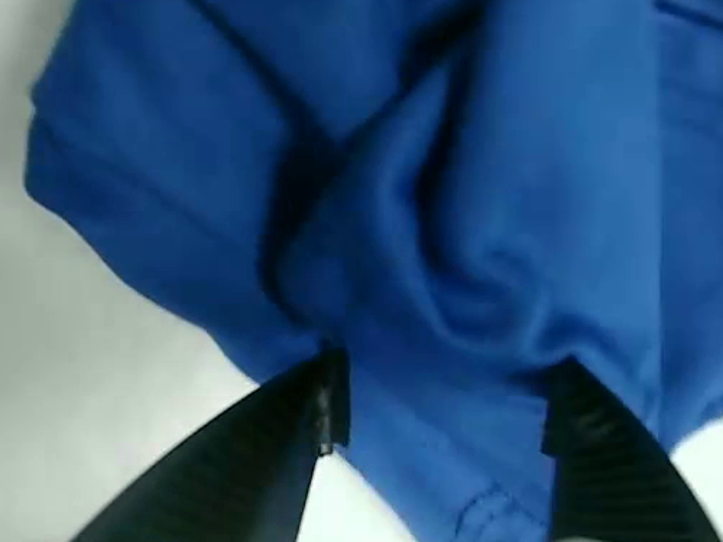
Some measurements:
Prompt: Where along the depth axis is the spot at pixel x=229, y=308, counting from the camera in cm? Digits only.
Response: 14.0

Prompt: how far away is the spot at pixel x=64, y=479 from the spot at pixel x=23, y=539
I need it in cm. Digits only.
Response: 2.2

Prompt: Looking at this photo, what's the depth of the spot at pixel x=713, y=257 in cm? Digits only.
Response: 14.9

Prompt: I want to know how far the spot at pixel x=64, y=479 is from the camera. I need it in cm. Digits only.
Response: 16.9

Prompt: So how far away from us is the spot at pixel x=609, y=528 in this picture in cm? Digits only.
Response: 8.2

Prompt: In this picture, how far from the camera is the spot at pixel x=368, y=401 in cm? Digits only.
Response: 14.6

Prompt: What is the depth value of the spot at pixel x=23, y=539 in cm? Digits only.
Response: 17.4

